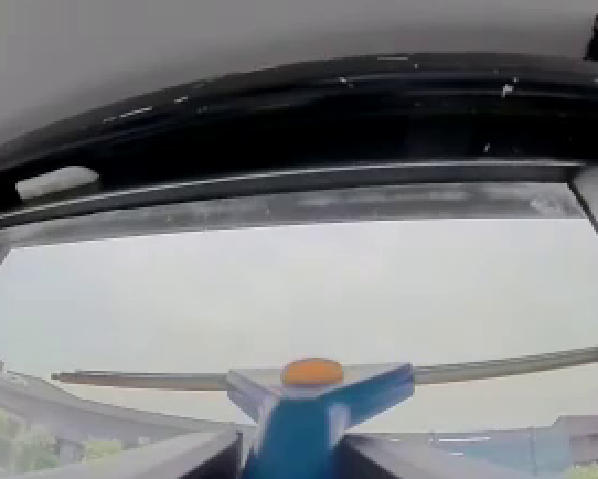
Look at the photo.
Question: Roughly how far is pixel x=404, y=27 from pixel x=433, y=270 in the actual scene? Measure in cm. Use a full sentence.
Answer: Pixel x=404, y=27 and pixel x=433, y=270 are 20 centimetres apart.

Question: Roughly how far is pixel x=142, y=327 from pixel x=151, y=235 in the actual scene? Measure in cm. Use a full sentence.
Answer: Pixel x=142, y=327 and pixel x=151, y=235 are 10 centimetres apart.

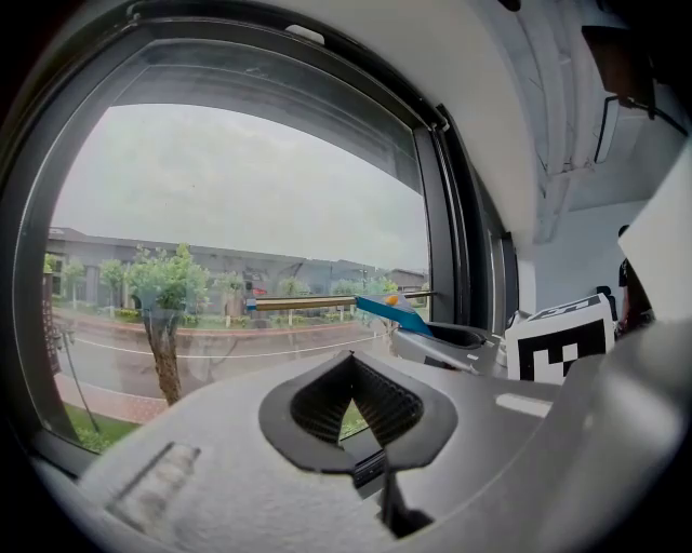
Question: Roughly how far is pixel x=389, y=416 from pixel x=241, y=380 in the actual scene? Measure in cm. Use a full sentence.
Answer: Pixel x=389, y=416 and pixel x=241, y=380 are 8 centimetres apart.

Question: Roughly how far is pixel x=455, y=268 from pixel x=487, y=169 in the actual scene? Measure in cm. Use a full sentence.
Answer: Pixel x=455, y=268 and pixel x=487, y=169 are 73 centimetres apart.

